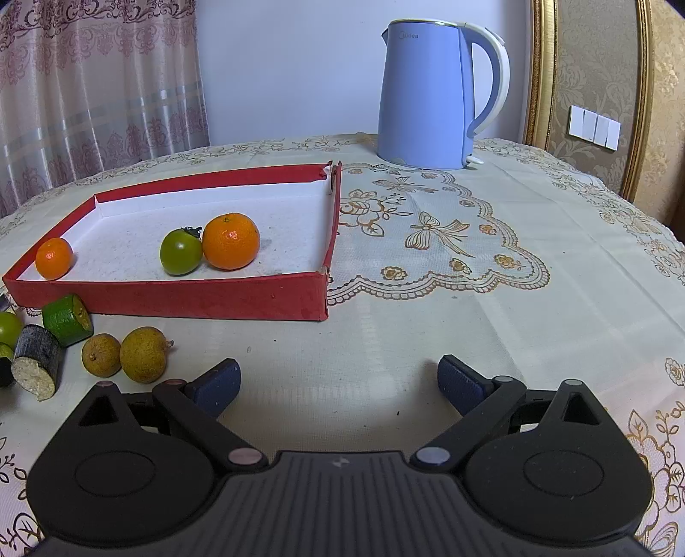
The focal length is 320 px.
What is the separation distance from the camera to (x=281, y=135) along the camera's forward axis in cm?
107.3

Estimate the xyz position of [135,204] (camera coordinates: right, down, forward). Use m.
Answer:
(-0.241, -0.096, 0.312)

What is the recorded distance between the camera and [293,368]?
0.509 feet

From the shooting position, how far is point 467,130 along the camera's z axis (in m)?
0.388

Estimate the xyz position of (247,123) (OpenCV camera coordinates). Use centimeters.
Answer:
(-35.6, -62.0, 107.8)

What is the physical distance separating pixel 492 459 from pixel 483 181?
404mm

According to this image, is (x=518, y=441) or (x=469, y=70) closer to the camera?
(x=518, y=441)

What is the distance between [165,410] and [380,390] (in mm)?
99

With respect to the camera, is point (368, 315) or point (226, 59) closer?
point (368, 315)

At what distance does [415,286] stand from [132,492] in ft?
0.628

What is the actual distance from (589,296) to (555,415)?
0.190 metres

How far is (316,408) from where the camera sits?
0.136 metres

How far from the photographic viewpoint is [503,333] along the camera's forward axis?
16.9 cm

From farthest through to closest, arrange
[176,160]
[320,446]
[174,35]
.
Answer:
1. [174,35]
2. [176,160]
3. [320,446]

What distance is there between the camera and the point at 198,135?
114.5cm

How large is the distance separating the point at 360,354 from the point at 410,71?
38.7cm

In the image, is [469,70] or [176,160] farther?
[176,160]

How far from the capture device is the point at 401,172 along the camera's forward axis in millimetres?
396

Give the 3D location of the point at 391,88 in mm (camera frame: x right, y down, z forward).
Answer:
(72, -278, 388)

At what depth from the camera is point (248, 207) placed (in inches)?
11.80

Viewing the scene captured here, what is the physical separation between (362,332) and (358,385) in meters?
0.036

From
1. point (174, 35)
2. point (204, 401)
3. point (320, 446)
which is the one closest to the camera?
point (204, 401)

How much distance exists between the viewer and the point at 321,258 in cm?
22.9
